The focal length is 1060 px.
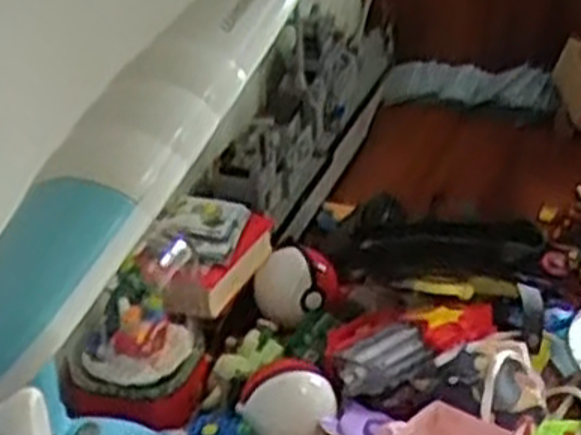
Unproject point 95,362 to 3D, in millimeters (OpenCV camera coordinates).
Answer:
(-151, 113, 838)

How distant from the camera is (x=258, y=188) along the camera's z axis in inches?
41.94

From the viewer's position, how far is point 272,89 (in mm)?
1187

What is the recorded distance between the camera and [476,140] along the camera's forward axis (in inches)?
57.39

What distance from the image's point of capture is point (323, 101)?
1229 mm

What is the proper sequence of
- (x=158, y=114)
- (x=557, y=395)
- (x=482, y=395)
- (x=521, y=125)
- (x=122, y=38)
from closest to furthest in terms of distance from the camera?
(x=158, y=114)
(x=482, y=395)
(x=557, y=395)
(x=122, y=38)
(x=521, y=125)

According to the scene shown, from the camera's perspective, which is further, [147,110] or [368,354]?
[368,354]

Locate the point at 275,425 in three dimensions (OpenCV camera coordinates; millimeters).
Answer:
(-11, 156, 795)

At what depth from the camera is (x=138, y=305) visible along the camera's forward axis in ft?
2.73

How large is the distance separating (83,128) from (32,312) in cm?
10.0

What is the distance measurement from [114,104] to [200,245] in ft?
1.42

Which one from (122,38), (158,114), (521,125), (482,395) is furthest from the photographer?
(521,125)

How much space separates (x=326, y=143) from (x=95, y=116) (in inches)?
28.76

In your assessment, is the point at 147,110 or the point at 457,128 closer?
the point at 147,110

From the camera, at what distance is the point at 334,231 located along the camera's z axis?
1166mm

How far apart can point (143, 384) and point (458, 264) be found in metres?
0.29

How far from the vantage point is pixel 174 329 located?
86.3 cm

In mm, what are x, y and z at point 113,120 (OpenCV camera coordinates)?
(-82, -45, 499)

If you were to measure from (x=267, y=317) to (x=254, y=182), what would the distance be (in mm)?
151

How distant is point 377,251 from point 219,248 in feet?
0.46

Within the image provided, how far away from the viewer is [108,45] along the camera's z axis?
1.11 m

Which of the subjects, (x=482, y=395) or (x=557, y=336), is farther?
(x=557, y=336)

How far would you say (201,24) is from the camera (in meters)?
0.53
